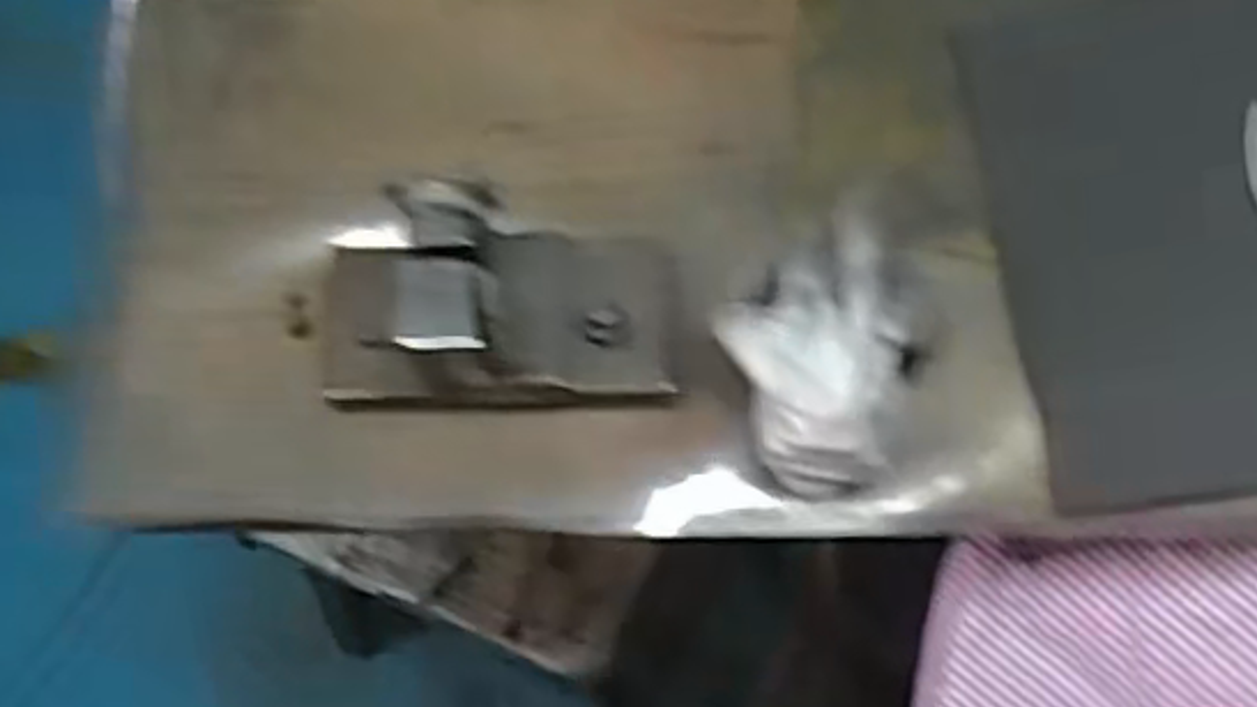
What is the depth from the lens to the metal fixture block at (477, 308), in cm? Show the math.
Opposite edges: (321, 293), (677, 293)
True size parallel to the image plane: about 12.9 cm
Apparent size = 677 - 321 = 356 px
Focal length: about 1390 px
Distance from the camera = focal length * true size / apparent size = 1390 * 12.9 / 356 = 50.4 cm
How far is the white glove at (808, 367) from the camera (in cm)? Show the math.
Opposite edges: (845, 201), (845, 499)
True size parallel to the image plane: about 10.7 cm
Apparent size = 499 - 201 = 298 px
Distance from the camera = focal length * true size / apparent size = 1390 * 10.7 / 298 = 49.9 cm
